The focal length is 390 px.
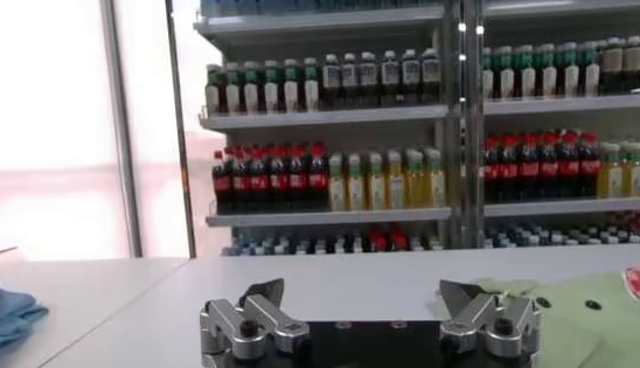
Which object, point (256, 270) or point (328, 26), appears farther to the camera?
point (328, 26)

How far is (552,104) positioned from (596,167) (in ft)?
0.886

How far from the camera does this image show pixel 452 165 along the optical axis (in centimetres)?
132.1

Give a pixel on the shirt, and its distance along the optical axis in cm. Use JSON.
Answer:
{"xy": [620, 321], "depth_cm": 33.7}

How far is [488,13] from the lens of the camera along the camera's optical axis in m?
1.307

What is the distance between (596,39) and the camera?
1.519m

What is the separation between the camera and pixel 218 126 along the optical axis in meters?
1.419

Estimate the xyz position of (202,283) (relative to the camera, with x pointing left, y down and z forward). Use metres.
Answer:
(0.176, 0.149, 0.585)

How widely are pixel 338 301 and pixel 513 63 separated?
1.201 m

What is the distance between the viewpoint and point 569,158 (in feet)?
4.262

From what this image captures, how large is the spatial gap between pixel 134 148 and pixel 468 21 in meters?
1.732

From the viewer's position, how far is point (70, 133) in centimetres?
210.2

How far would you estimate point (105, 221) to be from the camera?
84.52 inches

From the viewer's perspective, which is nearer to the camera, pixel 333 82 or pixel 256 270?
pixel 256 270

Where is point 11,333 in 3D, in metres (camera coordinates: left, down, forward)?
(0.348, 0.169, 0.446)

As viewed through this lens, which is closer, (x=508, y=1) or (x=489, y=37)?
(x=508, y=1)

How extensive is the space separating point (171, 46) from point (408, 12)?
31.38 inches

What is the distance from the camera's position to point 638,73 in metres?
1.270
